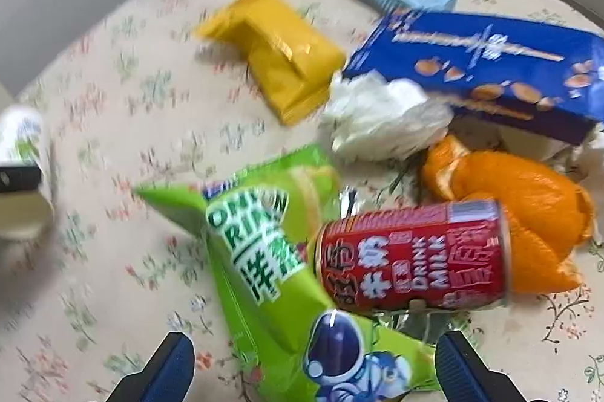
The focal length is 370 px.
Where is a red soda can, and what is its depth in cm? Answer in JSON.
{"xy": [439, 256], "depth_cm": 14.8}
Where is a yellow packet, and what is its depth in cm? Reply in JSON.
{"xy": [291, 60], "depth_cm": 22.7}
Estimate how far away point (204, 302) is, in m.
0.210
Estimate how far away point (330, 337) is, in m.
0.117
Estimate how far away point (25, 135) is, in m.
0.201
